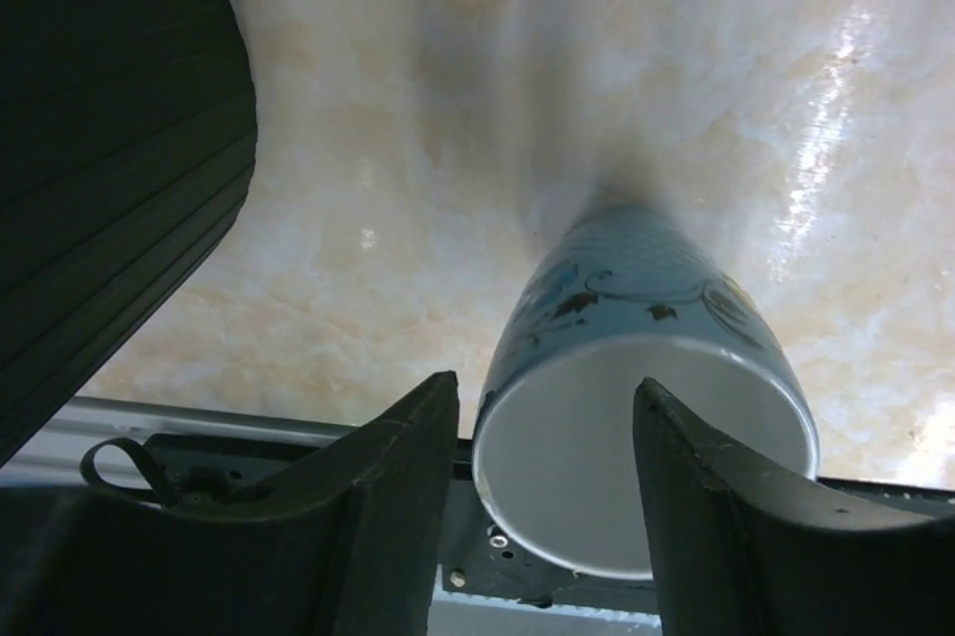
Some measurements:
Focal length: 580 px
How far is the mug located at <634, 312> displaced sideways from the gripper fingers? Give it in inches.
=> right: 0.8
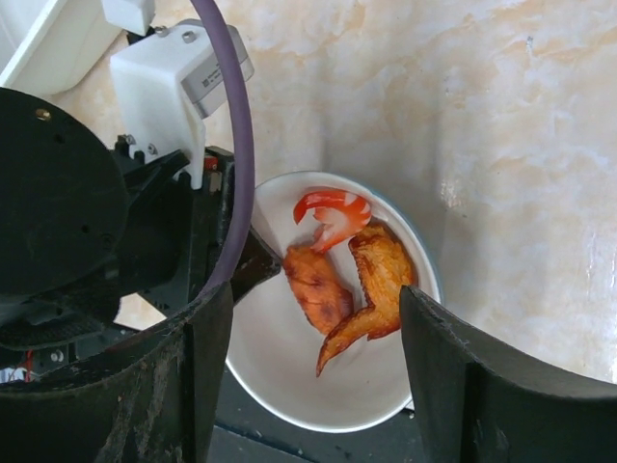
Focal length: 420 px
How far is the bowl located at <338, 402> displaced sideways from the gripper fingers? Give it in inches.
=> right: 0.5
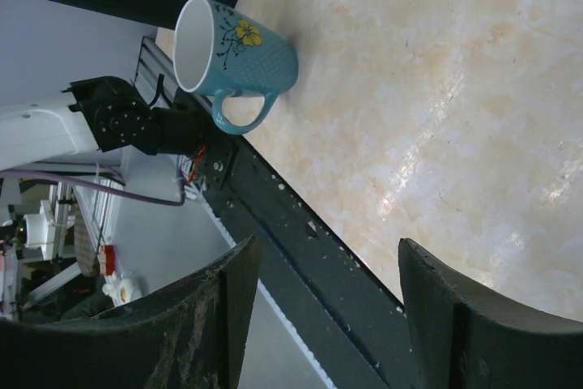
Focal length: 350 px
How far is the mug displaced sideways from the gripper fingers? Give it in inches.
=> left: 3.4
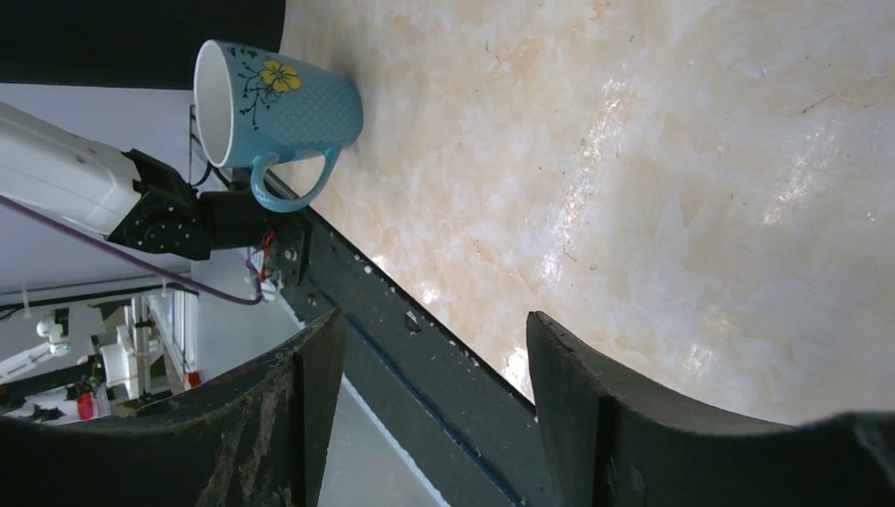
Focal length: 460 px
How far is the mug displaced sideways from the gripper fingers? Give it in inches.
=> left: 4.2
